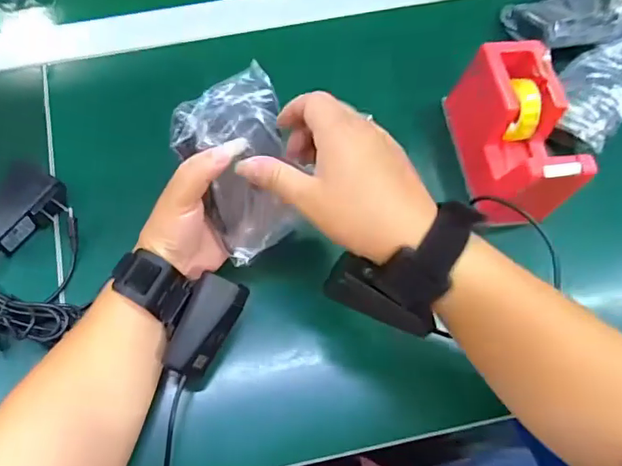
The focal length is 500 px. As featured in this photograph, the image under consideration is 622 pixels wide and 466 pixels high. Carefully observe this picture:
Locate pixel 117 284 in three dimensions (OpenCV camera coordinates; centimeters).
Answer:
(-13.2, 3.5, 32.0)

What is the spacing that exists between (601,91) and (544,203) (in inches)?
5.58

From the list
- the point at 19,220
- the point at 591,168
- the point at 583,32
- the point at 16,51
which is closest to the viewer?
the point at 19,220

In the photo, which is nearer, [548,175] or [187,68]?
[548,175]

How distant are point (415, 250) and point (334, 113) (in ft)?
0.312

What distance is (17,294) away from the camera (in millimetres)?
357

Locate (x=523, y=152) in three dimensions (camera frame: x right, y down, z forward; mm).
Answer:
(167, -66, 449)

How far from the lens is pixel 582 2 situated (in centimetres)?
52.3

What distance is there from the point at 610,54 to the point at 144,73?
1.385 ft

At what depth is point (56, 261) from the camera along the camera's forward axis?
1.229 ft

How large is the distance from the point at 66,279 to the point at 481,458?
15.35 inches

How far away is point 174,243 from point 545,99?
300 millimetres

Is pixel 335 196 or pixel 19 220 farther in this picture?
pixel 19 220

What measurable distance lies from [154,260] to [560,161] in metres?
0.295

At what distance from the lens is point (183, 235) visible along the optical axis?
327 mm

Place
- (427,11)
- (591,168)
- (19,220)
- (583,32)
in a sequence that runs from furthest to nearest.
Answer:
(427,11) > (583,32) > (591,168) > (19,220)

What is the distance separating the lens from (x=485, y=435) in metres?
0.462

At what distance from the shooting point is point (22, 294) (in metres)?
0.358

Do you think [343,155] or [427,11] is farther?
[427,11]

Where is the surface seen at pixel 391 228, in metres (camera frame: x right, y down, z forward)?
(0.041, -0.002, 0.292)

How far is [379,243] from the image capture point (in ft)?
0.962

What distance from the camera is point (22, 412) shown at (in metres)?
0.269

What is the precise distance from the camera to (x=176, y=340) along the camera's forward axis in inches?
12.35
